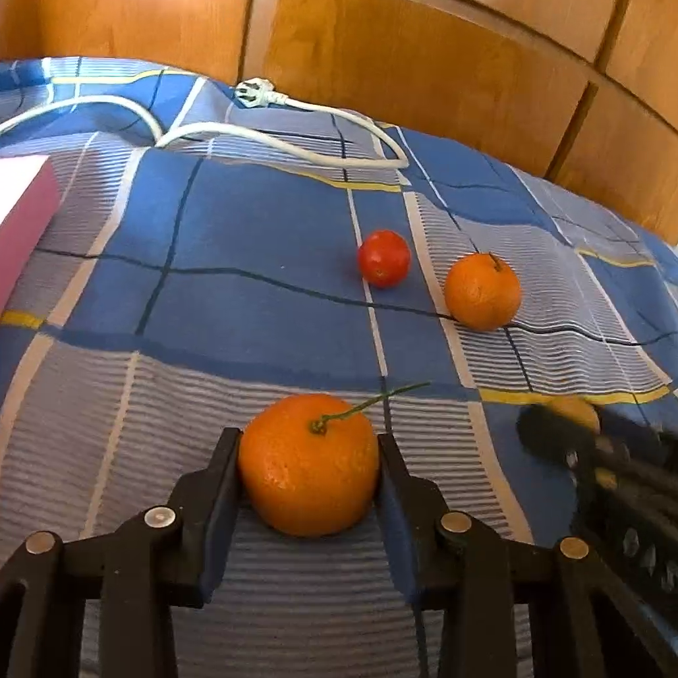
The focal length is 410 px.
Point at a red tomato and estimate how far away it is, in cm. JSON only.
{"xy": [384, 257], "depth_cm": 18.3}
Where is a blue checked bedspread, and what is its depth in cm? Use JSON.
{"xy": [244, 286], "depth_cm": 17.1}
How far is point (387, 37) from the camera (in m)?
0.311
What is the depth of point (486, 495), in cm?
12.7
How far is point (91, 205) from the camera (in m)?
0.187
